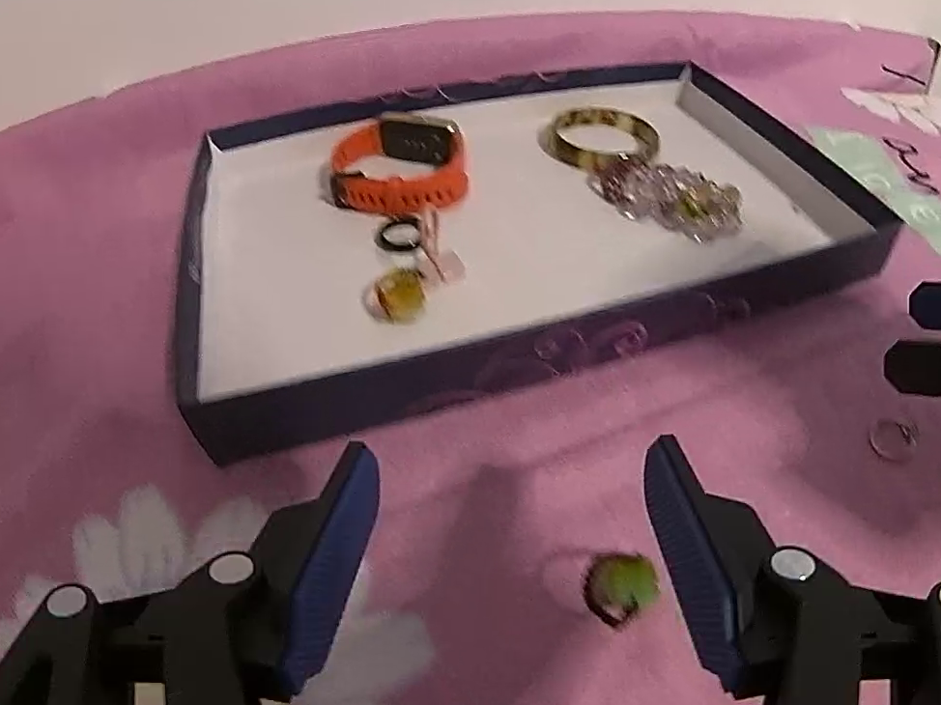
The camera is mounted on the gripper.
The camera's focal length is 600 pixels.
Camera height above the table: 15.8 cm
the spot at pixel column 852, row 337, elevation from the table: 0.0 cm
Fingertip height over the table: 4.4 cm
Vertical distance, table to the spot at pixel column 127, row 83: 4.2 cm
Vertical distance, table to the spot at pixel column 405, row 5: 5.5 cm
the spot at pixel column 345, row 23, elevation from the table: 4.8 cm
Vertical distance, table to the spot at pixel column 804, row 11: 4.6 cm
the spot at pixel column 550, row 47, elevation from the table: 2.1 cm
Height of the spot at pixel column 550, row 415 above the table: 0.0 cm
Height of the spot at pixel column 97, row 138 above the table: 2.0 cm
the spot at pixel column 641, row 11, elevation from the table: 3.9 cm
